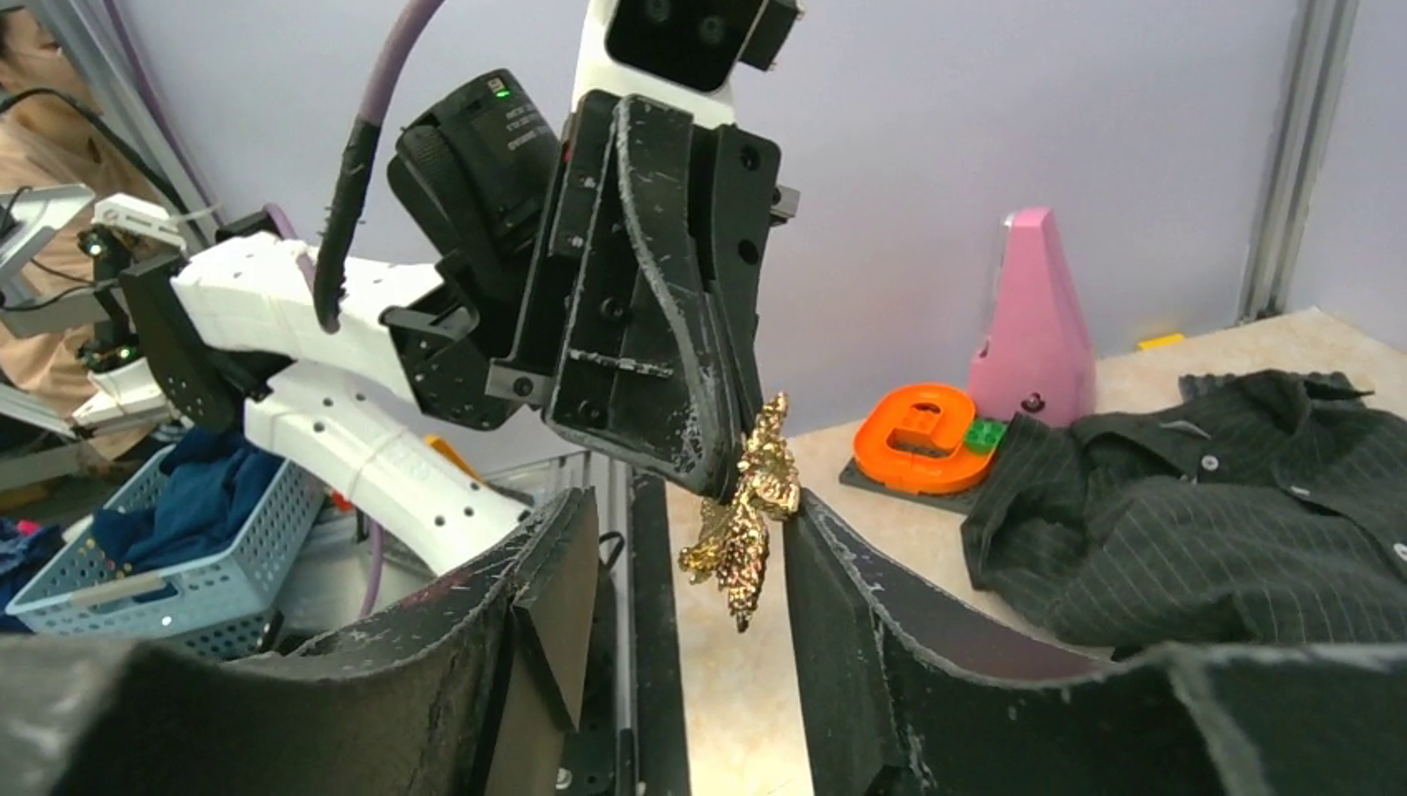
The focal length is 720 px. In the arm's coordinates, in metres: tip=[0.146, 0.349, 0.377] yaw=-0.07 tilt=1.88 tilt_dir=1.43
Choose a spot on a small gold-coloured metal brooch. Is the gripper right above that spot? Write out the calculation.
Small gold-coloured metal brooch: pixel (725, 556)
Where the gripper would land: (685, 501)
Gap right in the picture ~ 0.007 m
Gap up in the picture ~ -0.010 m
Picture right, in the arm's axes = (cos(yaw), sin(yaw)) = (cos(-0.07), sin(-0.07)) = (0.998, -0.070)
Picture up, in the arm's axes = (-sin(yaw), cos(yaw)) = (0.070, 0.998)
Move = gap right * picture right + gap up * picture up = 0.007 * (0.998, -0.070) + (-0.010) * (0.070, 0.998) = (0.006, -0.010) m
New position = tip + move = (0.146, 0.349) + (0.006, -0.010) = (0.152, 0.339) m
Length of the move = sqrt(0.006**2 + (-0.010)**2) = 0.012 m
Lined up (within 0.02 m)? 0.012 < 0.02, so yes
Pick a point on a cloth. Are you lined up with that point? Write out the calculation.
Cloth: pixel (1198, 521)
Where the gripper would land: (685, 501)
Gap right in the picture ~ 0.259 m
Gap up in the picture ~ 0.207 m (measured parallel to the ground, though from here the point appears below the landing spot)
Picture right, in the arm's axes = (cos(yaw), sin(yaw)) = (cos(-0.07), sin(-0.07)) = (0.998, -0.070)
Picture up, in the arm's axes = (-sin(yaw), cos(yaw)) = (0.070, 0.998)
Move = gap right * picture right + gap up * picture up = 0.259 * (0.998, -0.070) + 0.207 * (0.070, 0.998) = (0.273, 0.188) m
New position = tip + move = (0.146, 0.349) + (0.273, 0.188) = (0.419, 0.537) m
Length of the move = sqrt(0.273**2 + 0.188**2) = 0.331 m
Lined up (within 0.02 m)? 0.331 >= 0.02, so no
